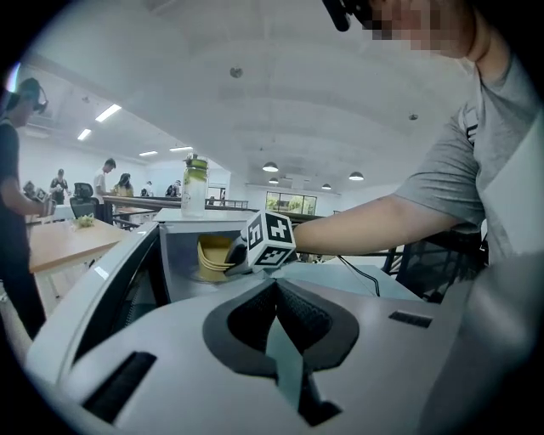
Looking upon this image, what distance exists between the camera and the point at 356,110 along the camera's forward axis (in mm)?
2288

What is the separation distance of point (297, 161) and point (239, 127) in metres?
2.896

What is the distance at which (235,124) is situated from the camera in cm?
339.0

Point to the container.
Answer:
(212,255)

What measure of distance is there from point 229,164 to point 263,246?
500.0 cm

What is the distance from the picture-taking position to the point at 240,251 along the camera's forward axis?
0.304m

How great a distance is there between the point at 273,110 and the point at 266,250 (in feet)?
12.651

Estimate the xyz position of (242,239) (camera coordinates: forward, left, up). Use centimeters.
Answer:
(28.2, 6.8, -5.3)

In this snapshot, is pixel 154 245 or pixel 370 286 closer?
pixel 154 245

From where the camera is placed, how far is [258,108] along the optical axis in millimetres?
2751

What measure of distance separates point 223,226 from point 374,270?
849mm

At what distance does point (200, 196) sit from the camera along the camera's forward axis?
13.04 inches

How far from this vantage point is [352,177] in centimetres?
392.9

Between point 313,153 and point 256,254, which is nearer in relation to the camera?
point 256,254

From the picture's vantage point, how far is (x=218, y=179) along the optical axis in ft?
17.666

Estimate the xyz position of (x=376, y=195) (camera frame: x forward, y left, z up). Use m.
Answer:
(4.492, -4.324, 0.840)

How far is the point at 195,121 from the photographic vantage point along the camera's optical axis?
6.698ft

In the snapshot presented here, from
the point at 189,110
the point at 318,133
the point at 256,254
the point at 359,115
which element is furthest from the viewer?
the point at 318,133
